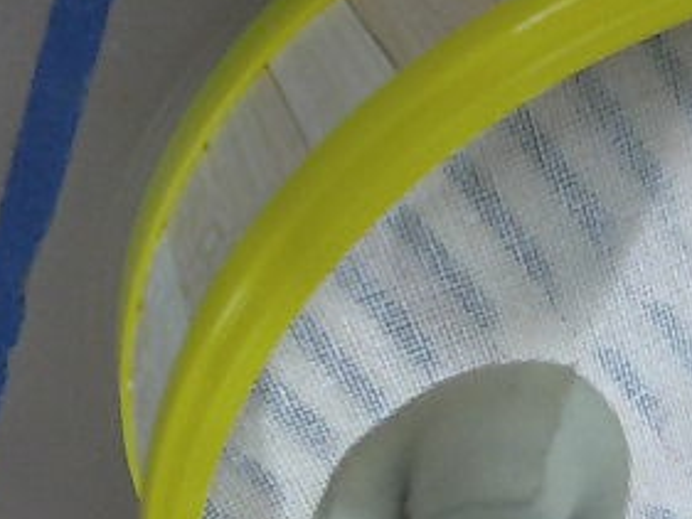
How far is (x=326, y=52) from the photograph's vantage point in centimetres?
18.2

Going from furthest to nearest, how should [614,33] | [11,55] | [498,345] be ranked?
[498,345] > [11,55] > [614,33]

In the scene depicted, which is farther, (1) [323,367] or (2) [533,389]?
(1) [323,367]

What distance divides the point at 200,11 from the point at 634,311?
10.3 cm

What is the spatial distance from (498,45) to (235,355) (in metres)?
0.058

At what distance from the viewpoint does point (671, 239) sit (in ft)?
0.724

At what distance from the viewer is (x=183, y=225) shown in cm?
19.7

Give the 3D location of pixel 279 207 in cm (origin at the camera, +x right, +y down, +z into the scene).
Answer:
(-0.9, -0.7, 16.2)

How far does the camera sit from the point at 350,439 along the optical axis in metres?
0.223

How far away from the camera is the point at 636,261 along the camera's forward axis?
0.725 feet

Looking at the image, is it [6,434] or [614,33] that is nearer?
[614,33]

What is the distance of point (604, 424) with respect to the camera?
5.98 inches

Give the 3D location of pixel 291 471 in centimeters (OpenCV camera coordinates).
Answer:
(-1.0, 4.0, 22.0)

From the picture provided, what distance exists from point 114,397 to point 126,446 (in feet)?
0.056

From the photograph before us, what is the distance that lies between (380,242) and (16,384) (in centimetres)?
8.4

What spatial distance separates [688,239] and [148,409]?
10.9cm

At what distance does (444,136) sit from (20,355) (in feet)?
0.378

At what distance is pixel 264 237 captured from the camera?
16.2 centimetres

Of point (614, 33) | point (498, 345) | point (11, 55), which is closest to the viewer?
point (614, 33)

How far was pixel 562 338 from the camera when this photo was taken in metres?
0.225

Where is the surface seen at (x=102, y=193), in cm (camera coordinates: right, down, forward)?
(-4.6, -1.3, 21.6)

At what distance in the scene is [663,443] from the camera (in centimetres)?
24.9
